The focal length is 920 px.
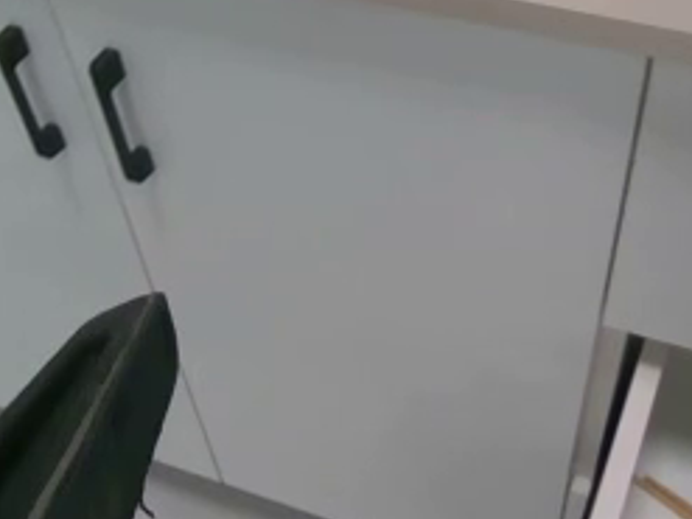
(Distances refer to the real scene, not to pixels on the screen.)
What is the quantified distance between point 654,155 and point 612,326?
0.141 m

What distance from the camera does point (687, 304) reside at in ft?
1.781

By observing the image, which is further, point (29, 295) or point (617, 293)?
point (29, 295)

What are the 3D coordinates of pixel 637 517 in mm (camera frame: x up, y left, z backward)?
(-201, -227, -683)

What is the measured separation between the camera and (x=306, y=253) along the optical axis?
2.171 ft

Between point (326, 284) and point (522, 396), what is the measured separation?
16.7cm

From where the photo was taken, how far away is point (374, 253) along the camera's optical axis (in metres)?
0.632

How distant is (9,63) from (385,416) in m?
0.378

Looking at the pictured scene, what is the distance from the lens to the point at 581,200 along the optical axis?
0.524 metres

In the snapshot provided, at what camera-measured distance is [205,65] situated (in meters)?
0.581

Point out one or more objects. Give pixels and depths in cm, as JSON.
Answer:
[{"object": "drawer", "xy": [609, 478], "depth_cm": 60.6}]

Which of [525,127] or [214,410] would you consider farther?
[214,410]

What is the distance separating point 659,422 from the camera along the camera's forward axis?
29.16 inches

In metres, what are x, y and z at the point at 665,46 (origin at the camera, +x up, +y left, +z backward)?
(0.098, -0.148, -0.424)

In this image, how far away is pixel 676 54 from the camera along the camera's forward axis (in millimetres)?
423

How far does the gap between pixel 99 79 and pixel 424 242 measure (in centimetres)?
22.5

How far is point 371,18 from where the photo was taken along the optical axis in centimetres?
50.1

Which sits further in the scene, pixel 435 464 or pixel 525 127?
pixel 435 464
